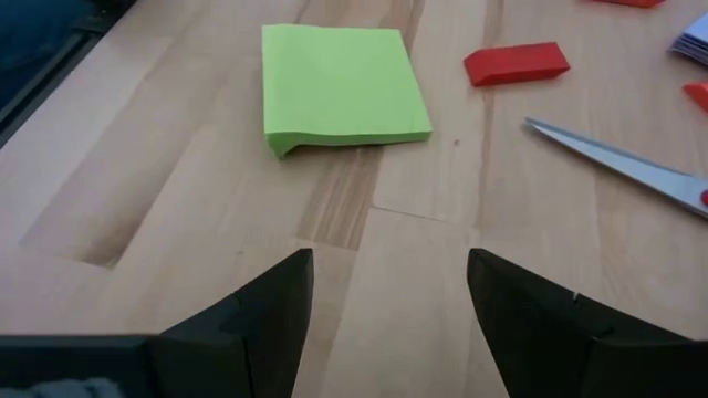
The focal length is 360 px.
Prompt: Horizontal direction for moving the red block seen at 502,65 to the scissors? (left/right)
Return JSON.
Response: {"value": "right"}

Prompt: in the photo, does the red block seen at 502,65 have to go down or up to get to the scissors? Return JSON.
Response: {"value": "down"}

